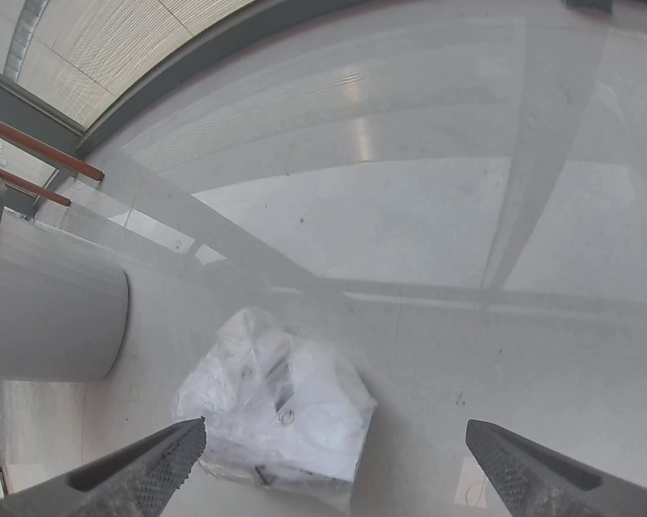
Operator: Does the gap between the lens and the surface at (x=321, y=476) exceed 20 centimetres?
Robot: Nope.
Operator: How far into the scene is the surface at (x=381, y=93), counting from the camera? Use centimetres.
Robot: Approx. 24.0 centimetres.
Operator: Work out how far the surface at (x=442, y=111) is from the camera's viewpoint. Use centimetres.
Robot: Approx. 20.2 centimetres.
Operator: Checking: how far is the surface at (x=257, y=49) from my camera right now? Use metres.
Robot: Approx. 0.424 metres.
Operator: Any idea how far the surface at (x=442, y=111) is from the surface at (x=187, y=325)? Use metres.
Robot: Approx. 0.294 metres.
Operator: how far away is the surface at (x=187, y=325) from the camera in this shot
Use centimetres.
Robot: Approx. 24.7 centimetres.
